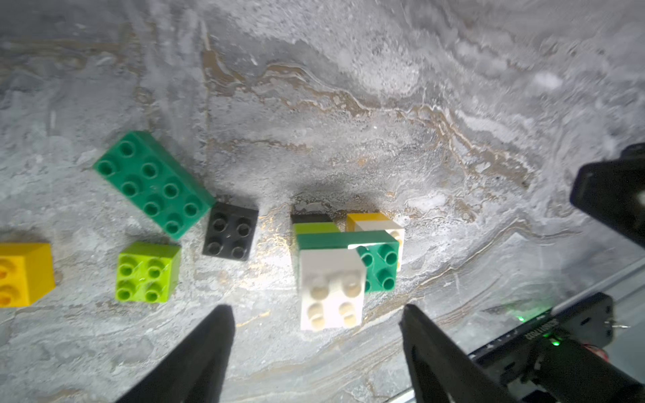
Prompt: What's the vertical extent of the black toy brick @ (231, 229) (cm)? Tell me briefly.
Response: It stands 2.2 cm high.

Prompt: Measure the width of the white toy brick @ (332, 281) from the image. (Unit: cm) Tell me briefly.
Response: Just about 3.2 cm.

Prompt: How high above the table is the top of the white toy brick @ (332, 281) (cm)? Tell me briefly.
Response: Its top is 8.2 cm up.

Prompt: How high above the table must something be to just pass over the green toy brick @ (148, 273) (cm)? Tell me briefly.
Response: Its top is 2.3 cm up.

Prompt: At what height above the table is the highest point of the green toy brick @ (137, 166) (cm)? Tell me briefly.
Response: Its top is 2.3 cm up.

